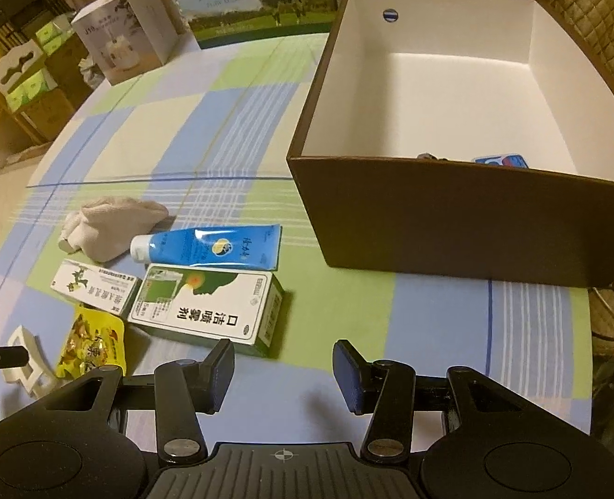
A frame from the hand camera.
Along the viewing direction, how far away is pixel (217, 186)?
A: 353 millimeters
B: 3307 millimeters
C: 744 millimeters
D: 1569 millimeters
A
Determine the additional camera distance of pixel (290, 7) over pixel (240, 148).
A: 88 millimeters
B: 51 millimeters
A
Does the camera see pixel (381, 40) from a shorter distance than pixel (136, 361)?
A: No
B: Yes
A
What's the camera depth reading for pixel (6, 123)?
A: 386 millimeters
B: 647 millimeters
C: 1084 millimeters
C
Tell me the distance between the camera and pixel (228, 113).
A: 140 millimeters
B: 422 millimeters
C: 81 millimeters
D: 243 millimeters
B
